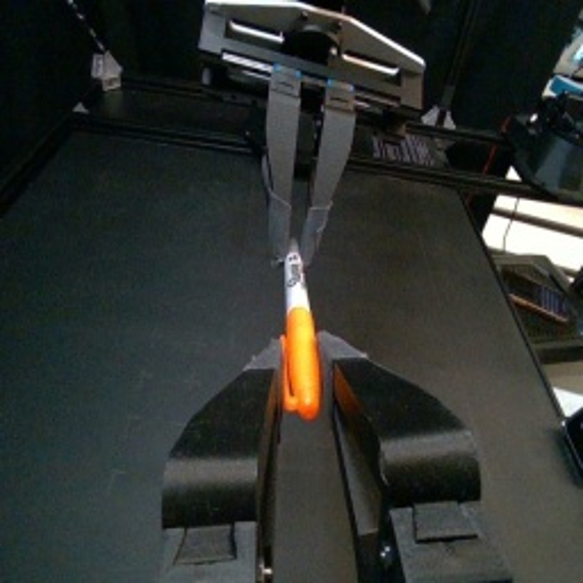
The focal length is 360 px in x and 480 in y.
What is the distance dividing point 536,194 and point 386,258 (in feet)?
1.328

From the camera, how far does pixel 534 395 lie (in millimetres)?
428

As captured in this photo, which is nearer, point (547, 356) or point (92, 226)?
point (92, 226)

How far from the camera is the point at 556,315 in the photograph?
0.775 metres

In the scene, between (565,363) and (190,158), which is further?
(565,363)

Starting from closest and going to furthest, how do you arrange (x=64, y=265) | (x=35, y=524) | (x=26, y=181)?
(x=35, y=524) < (x=64, y=265) < (x=26, y=181)

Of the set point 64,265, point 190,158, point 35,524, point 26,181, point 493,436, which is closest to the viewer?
point 35,524

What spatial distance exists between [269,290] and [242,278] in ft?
0.128

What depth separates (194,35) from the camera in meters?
0.748

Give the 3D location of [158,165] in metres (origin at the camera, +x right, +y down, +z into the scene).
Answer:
(-0.227, -0.168, 0.608)

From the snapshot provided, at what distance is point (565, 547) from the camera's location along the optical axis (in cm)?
33.0

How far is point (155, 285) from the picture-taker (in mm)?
453

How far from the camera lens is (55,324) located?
0.401m

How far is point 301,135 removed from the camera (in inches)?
25.10

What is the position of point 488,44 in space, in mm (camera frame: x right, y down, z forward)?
(420, -401, 749)

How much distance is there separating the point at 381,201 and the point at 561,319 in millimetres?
483

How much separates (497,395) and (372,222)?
271 millimetres

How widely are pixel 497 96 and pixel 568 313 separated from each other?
39.9 centimetres

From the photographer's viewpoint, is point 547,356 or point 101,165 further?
point 547,356

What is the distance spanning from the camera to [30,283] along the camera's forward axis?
0.429m

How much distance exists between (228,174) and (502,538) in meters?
0.532

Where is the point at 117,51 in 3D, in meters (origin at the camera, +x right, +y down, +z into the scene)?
(-0.370, -0.390, 0.750)

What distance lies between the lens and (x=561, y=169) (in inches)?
26.84
